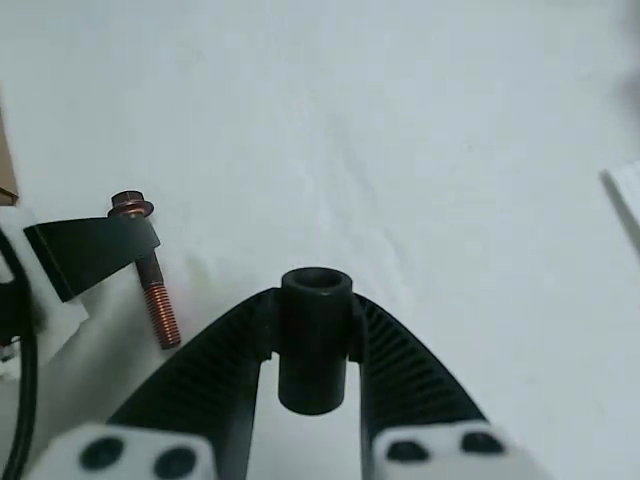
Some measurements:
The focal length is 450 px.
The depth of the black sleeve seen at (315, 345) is 4.8 inches.
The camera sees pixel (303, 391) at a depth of 5.0 inches.
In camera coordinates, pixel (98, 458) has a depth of 2.8 inches.
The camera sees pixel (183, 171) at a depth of 8.5 inches.
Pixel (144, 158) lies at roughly 8.7 inches from the camera.
